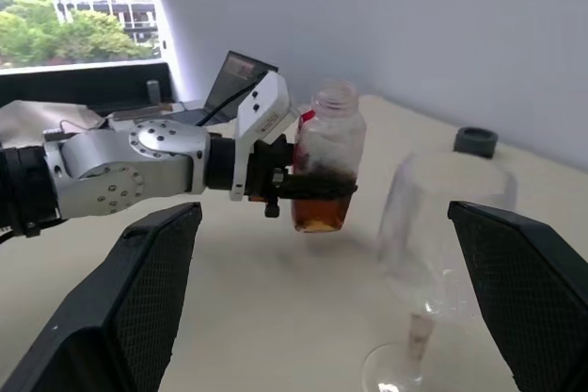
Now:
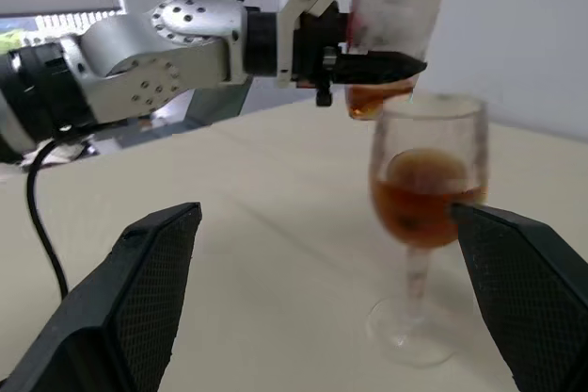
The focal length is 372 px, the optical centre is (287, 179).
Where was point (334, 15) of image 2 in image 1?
moved
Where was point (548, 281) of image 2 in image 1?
on the gripper
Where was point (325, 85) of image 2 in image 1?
moved
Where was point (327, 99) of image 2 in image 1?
moved
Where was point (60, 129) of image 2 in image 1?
moved
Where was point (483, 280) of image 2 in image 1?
on the gripper
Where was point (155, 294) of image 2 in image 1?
on the gripper
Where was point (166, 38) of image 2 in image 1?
moved
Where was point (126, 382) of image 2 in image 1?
on the gripper
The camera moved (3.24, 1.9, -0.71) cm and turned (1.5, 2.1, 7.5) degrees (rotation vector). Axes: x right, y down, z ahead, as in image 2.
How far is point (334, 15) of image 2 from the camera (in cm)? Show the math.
Match in image 1: it moved, so can't triangulate
Estimated depth ≈ 26.7 cm
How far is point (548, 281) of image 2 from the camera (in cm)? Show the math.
Match in image 1: it moves with the camera, so can't triangulate
Estimated depth ≈ 6.5 cm
